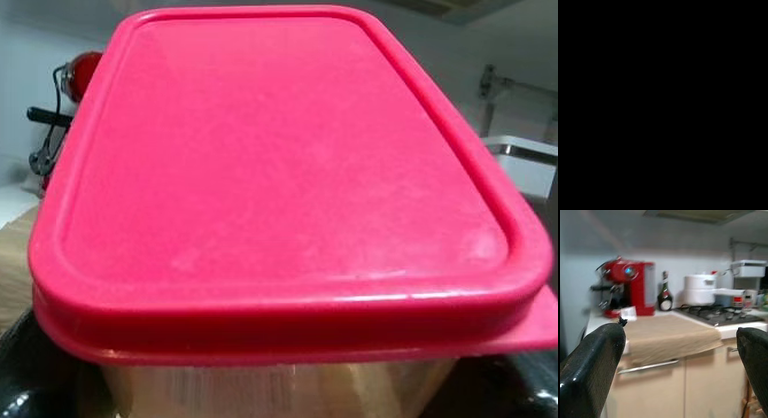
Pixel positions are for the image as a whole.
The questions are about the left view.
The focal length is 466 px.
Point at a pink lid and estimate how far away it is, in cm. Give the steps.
Pixel: (291, 166)
Endpoints: (49, 190), (506, 178)
Size in pixels = sqrt((506 - 49)^2 + (190 - 178)^2) = 457 px
Physical size: about 5.9 cm
Depth = focal length * physical size / size in pixels = 466 * 5.9 / 457 = 6.0 cm
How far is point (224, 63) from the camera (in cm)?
8.0
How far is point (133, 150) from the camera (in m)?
0.064
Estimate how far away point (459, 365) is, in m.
0.065
